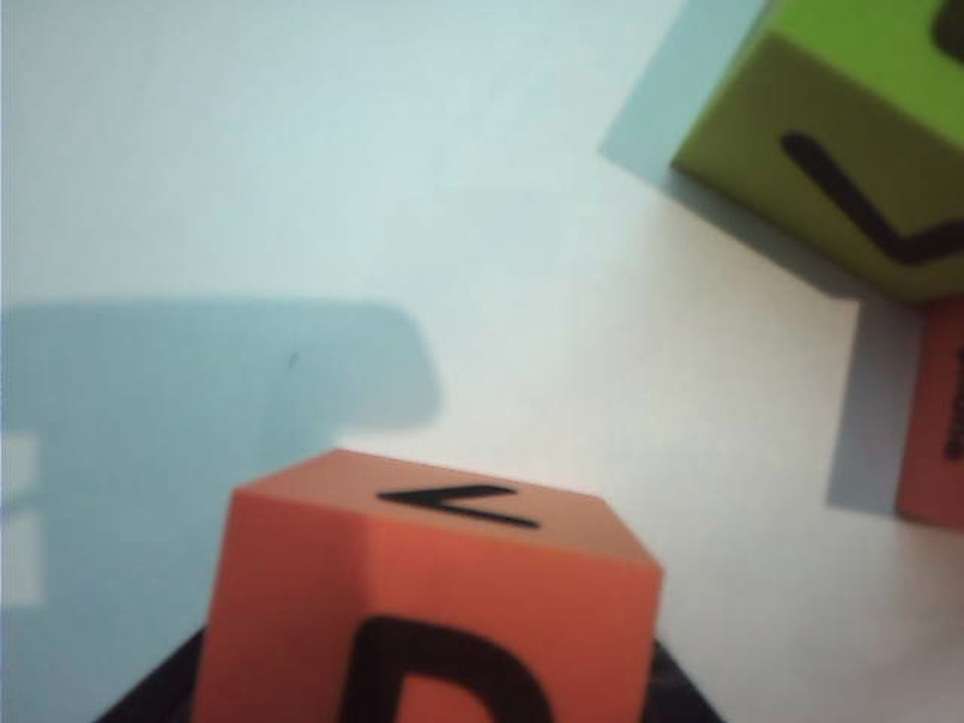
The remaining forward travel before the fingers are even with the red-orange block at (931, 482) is three centimetres.
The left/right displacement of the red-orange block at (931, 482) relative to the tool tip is eight centimetres to the right.
